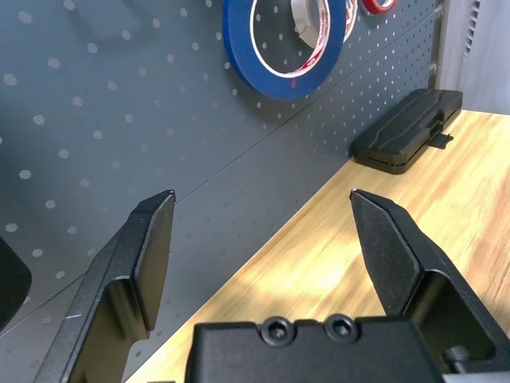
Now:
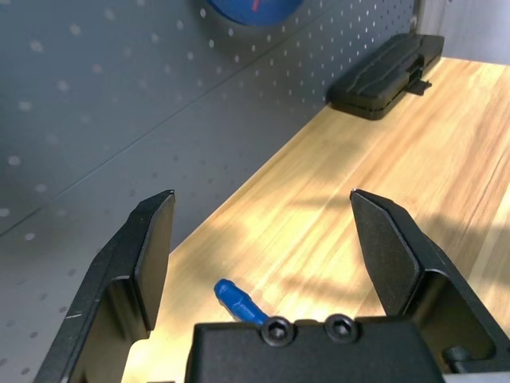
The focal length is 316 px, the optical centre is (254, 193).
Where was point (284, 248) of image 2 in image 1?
[311, 305]
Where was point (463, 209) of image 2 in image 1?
[493, 268]
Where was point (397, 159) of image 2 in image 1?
[421, 213]
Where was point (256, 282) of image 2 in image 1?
hidden
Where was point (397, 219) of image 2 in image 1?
on the gripper
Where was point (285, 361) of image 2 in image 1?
on the gripper
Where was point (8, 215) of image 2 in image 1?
[63, 279]
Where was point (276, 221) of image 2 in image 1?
[302, 276]
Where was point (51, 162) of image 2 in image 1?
[101, 230]
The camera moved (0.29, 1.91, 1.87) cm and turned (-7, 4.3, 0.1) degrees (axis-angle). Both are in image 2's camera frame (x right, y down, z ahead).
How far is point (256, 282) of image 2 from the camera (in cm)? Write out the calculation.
Match in image 1: hidden, so can't triangulate
Depth ≈ 30.1 cm
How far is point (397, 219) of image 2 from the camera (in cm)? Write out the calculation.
Match in image 1: it moves with the camera, so can't triangulate
Depth ≈ 9.8 cm
